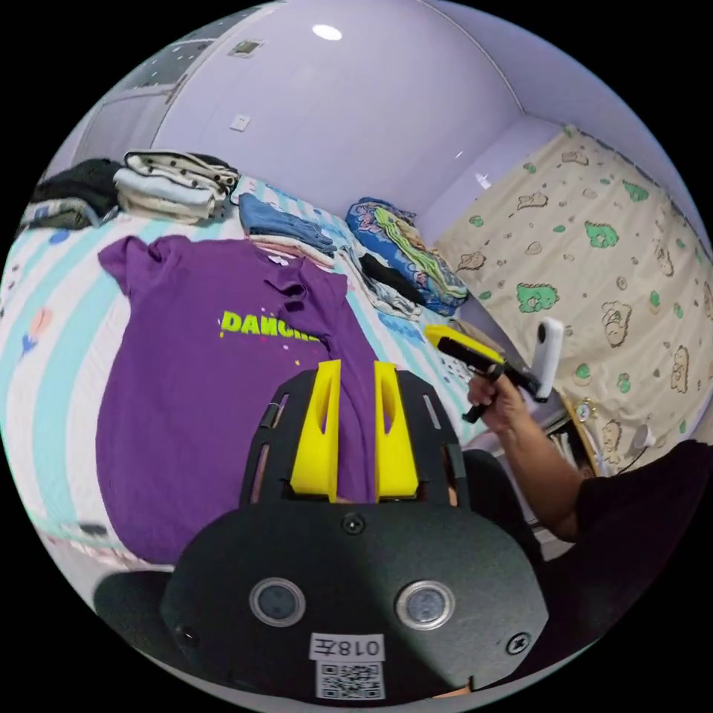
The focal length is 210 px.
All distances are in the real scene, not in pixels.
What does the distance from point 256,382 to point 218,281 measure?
0.280 m

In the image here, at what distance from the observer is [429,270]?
4.045 ft

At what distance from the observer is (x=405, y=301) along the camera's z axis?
94.5 cm

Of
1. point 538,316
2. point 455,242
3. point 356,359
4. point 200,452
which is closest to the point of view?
point 200,452

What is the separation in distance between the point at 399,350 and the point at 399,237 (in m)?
1.154

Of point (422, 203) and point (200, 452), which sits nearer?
point (200, 452)

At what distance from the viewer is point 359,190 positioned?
1557 mm

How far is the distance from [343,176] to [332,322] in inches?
68.93

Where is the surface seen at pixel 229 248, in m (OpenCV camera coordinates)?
(-0.379, -0.333, 0.487)

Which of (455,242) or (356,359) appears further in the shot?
(455,242)

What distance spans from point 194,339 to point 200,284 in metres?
0.165

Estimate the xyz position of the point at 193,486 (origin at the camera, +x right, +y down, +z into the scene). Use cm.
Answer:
(-20.1, 15.0, 17.7)

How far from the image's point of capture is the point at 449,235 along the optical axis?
164.5 cm

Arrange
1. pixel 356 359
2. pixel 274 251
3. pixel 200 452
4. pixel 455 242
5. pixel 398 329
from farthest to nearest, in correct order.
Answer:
1. pixel 455 242
2. pixel 398 329
3. pixel 274 251
4. pixel 356 359
5. pixel 200 452

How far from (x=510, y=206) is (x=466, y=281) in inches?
33.28

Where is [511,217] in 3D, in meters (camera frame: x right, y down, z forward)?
(1.261, -1.196, 1.198)

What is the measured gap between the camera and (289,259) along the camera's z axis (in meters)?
0.647

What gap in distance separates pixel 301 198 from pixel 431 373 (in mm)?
1775

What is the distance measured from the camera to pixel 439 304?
1464 mm

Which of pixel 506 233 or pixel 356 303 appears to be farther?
pixel 506 233

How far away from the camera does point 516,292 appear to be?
120.0 cm

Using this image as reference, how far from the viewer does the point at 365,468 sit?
0.341m

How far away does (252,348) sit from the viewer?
352mm
